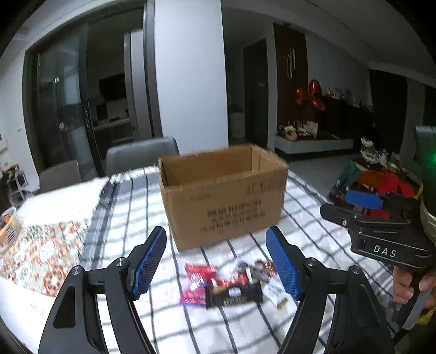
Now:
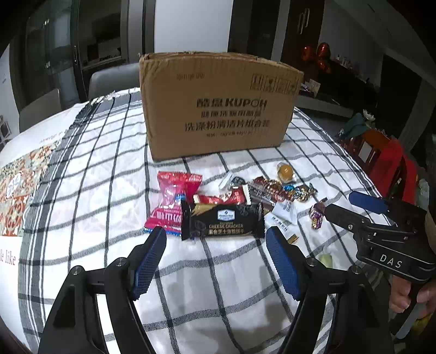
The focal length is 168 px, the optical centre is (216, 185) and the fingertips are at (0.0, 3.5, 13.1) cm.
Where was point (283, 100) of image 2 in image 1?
[273, 194]
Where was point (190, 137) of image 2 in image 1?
[205, 235]
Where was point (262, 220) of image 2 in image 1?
[260, 291]
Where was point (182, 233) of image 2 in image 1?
[206, 305]
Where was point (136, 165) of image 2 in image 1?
[166, 255]
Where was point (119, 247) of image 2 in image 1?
[161, 314]
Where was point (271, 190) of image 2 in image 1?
[267, 268]
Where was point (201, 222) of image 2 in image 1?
[218, 297]
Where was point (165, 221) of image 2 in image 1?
[194, 298]
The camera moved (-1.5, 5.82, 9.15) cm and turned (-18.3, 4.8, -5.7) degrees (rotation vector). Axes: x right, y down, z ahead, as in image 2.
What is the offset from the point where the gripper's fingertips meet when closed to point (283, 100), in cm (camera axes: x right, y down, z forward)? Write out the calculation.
Match in image 1: (273, 194)
Lens distortion: too large to triangulate
Depth ≈ 21.9 cm
Right of the camera ≈ 10.3 cm
Down from the camera ≈ -13.1 cm
From the fingertips = (right, down, depth) − fingertips = (10.3, -13.1, 21.9) − (0.0, 3.5, 13.1) = (10.3, -16.6, 8.8) cm
Is that point where the fingertips would close? no
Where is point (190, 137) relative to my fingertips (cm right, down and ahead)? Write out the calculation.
Match in image 1: (205, 235)
Lens distortion: too large to triangulate
Depth ≈ 23.2 cm
Right of the camera ≈ -3.6 cm
Down from the camera ≈ -6.8 cm
From the fingertips = (right, down, depth) − fingertips = (-3.6, -6.8, 23.2) − (0.0, 3.5, 13.1) = (-3.6, -10.3, 10.1) cm
Is that point where the fingertips would close? no
